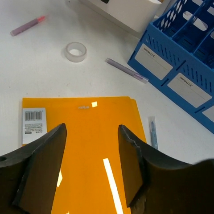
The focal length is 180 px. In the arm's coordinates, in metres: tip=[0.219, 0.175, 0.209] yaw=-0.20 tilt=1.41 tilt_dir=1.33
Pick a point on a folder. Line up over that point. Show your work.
Folder: pixel (86, 116)
Going straight down, the gripper lands at: (69, 169)
Error right in the image: about 0.026 m
Error up in the image: about 0.108 m
Image right, in the arm's axes = (cos(yaw), sin(yaw)) = (cos(-0.20), sin(-0.20)) = (0.980, -0.199)
Image up, in the arm's axes = (-sin(yaw), cos(yaw)) = (0.199, 0.980)
Move = error right * image right + error up * image up = 0.026 * (0.980, -0.199) + 0.108 * (0.199, 0.980) = (0.047, 0.101) m
Goal = tip + move = (0.219, 0.175) + (0.047, 0.101) = (0.266, 0.276) m
Length of the move = sqrt(0.047^2 + 0.101^2) = 0.111 m
Already lined up (within 0.02 m)? 0.111 >= 0.02, so no
